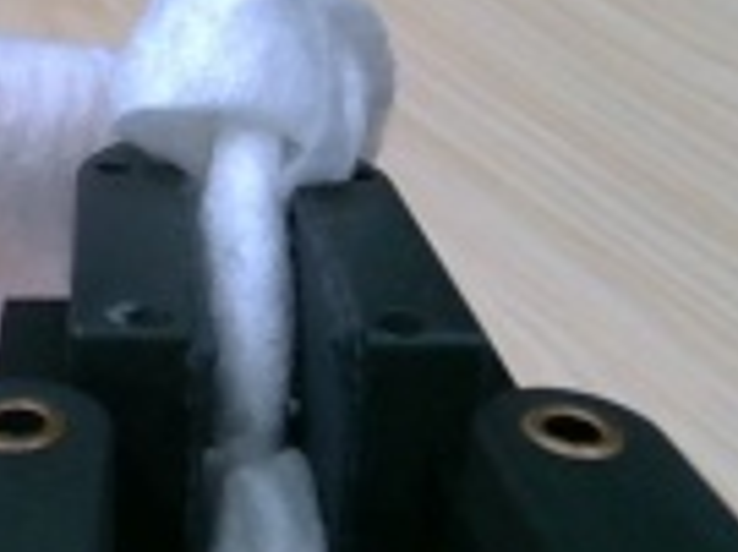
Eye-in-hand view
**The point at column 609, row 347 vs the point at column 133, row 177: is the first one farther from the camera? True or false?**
True.

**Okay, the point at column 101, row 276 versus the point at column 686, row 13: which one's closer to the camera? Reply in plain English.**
Depth-wise, of the point at column 101, row 276 and the point at column 686, row 13, the nearer is the point at column 101, row 276.

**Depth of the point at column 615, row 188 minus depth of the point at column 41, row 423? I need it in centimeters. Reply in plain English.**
Behind the point at column 41, row 423, at a greater camera distance, sits the point at column 615, row 188, by 22.9 cm.

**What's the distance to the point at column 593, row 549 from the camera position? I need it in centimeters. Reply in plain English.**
The camera is separated from the point at column 593, row 549 by 6.3 cm.

